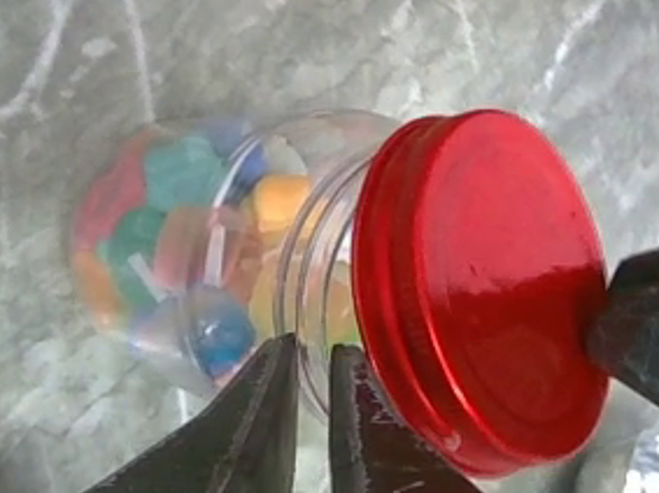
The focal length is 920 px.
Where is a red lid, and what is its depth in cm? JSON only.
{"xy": [478, 266], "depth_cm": 15.1}
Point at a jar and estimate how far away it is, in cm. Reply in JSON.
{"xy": [431, 243], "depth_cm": 14.4}
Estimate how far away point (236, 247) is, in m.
0.199
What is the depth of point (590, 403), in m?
0.162
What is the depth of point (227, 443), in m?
0.106
